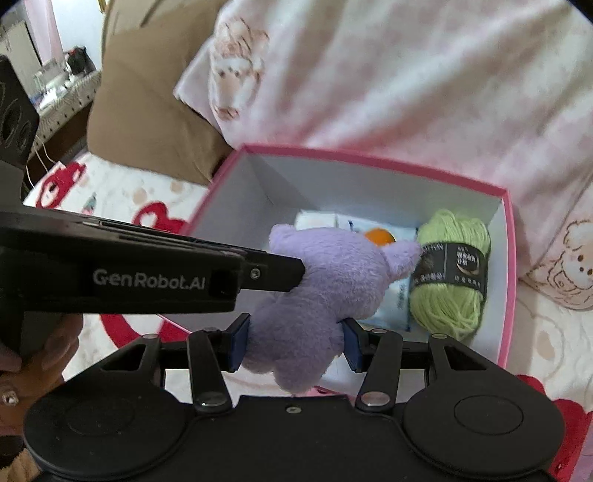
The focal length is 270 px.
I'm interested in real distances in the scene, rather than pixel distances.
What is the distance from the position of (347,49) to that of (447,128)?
11.8 centimetres

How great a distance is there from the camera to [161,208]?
0.41m

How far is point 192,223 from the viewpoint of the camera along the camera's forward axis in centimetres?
24.7

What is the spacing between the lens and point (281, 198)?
1.118 feet

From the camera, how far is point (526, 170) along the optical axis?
7.03 inches

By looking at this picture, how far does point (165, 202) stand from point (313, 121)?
272 millimetres

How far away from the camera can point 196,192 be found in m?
0.41

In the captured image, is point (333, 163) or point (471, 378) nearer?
point (471, 378)

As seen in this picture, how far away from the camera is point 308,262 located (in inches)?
5.04

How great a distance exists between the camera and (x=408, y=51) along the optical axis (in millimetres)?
180

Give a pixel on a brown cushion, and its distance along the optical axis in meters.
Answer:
(148, 122), 0.435 meters

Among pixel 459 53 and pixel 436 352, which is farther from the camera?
pixel 459 53

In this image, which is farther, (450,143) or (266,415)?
(450,143)

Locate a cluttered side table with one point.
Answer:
[59, 89]

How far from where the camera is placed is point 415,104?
0.21 metres

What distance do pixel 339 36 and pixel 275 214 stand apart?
221mm

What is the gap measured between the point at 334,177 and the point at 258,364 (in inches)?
8.36

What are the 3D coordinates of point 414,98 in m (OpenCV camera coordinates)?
(0.109, -0.150, 0.207)

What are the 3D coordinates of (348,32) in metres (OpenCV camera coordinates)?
(0.051, -0.212, 0.193)
